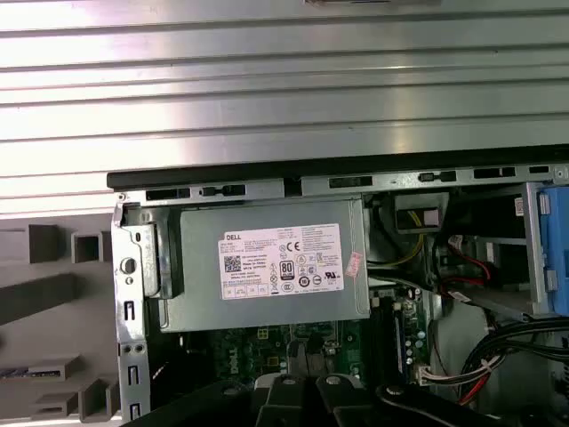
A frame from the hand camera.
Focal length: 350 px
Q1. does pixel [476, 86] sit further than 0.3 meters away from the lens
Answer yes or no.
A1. yes

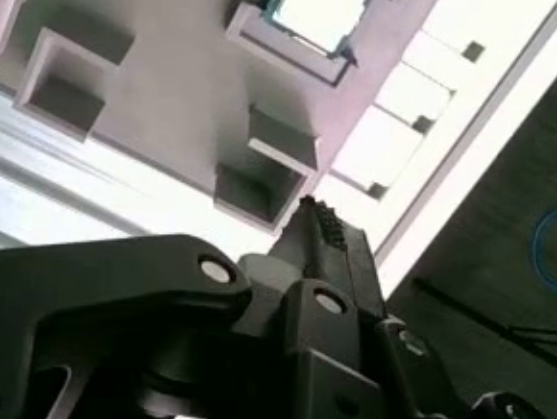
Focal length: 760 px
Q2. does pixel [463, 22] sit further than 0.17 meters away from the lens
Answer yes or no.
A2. yes

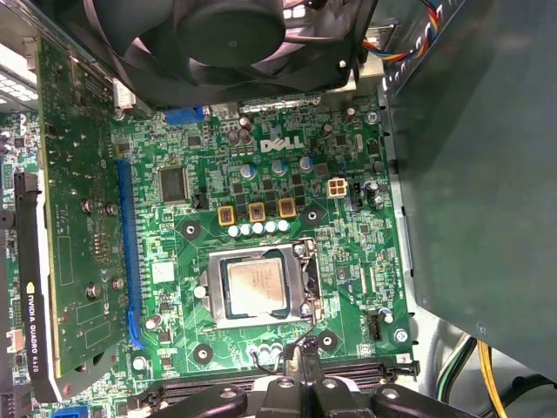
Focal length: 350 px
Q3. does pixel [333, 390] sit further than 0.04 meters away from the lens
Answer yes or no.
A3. yes

